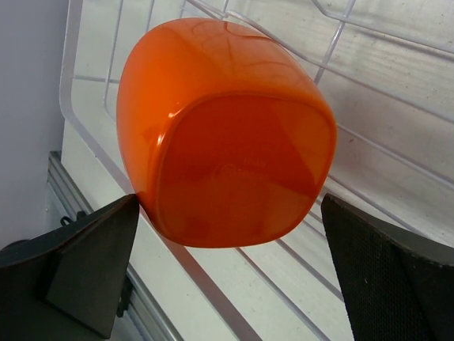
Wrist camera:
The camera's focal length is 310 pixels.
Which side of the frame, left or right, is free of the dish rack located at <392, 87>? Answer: Left.
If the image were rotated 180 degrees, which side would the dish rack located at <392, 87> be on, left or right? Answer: Left.
